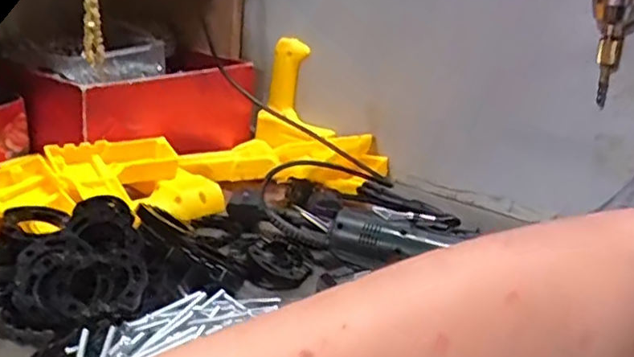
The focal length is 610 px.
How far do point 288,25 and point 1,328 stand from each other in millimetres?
519

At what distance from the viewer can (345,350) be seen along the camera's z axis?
19.7 cm

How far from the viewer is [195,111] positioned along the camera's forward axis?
2.579 ft

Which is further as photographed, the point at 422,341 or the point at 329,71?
the point at 329,71

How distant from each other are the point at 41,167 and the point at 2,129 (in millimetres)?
116

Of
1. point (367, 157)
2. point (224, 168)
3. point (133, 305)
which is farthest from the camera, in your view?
point (367, 157)

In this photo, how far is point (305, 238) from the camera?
0.539 metres

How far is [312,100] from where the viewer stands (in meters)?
0.899

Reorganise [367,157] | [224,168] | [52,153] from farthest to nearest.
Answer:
[367,157]
[224,168]
[52,153]

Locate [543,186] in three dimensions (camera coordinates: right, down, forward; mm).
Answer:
(283, 10, 764)

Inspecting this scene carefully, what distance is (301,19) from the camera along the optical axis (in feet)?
2.594

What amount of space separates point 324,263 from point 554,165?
34.1 cm

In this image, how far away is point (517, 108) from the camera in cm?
64.6

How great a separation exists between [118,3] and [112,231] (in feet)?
1.603

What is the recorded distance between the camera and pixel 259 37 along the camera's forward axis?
0.818 meters

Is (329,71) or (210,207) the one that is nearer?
(210,207)

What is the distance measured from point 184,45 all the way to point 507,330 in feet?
2.377

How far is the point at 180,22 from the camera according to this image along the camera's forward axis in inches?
32.64

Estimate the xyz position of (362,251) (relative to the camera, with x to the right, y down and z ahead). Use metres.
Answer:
(0.039, 0.062, 0.520)

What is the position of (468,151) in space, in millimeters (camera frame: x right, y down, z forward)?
(188, -34, 762)

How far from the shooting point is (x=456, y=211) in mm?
741

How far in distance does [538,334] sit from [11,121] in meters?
0.602

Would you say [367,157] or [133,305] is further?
[367,157]
